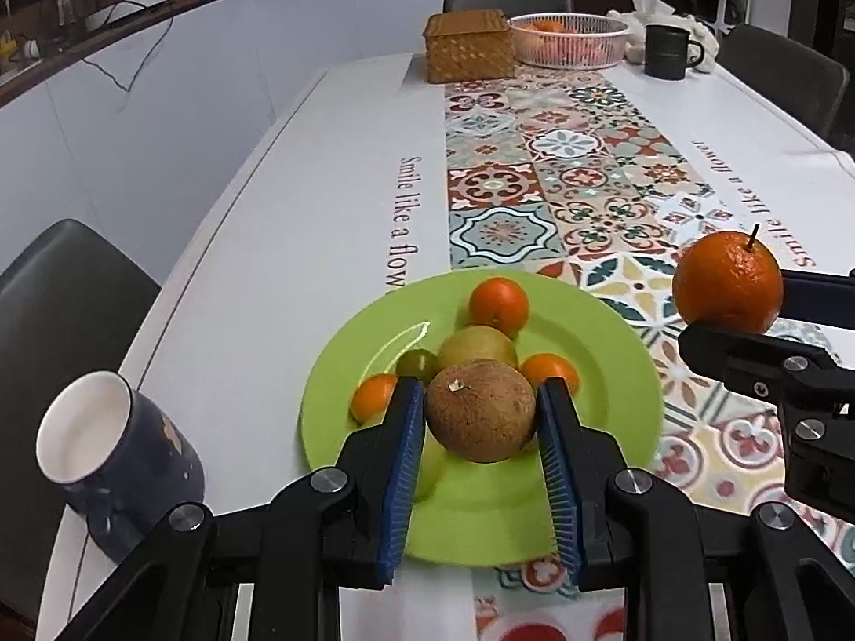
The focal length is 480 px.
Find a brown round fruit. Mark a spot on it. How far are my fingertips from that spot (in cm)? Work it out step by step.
Where the fingertips would meet: pixel (478, 395), depth ≈ 13.1 cm
Brown round fruit: pixel (478, 406), depth ≈ 11.0 cm
Ahead = object depth − fingertip depth = 11.0 − 13.1 = -2.1 cm
Right of the fingertips ≈ 0.0 cm
Down from the fingertips ≈ -0.3 cm
Distance = √(ahead² + right² + down²) = √((-2.1)² + 0.0² + (-0.3)²) = 2.1 cm
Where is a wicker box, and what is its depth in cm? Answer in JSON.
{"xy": [466, 45], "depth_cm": 78.2}
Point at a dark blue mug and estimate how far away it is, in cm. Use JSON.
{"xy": [117, 456], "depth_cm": 17.6}
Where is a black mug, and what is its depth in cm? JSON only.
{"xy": [666, 41], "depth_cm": 77.2}
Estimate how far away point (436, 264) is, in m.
0.414
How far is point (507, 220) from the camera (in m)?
0.461
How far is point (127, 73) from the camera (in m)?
0.872
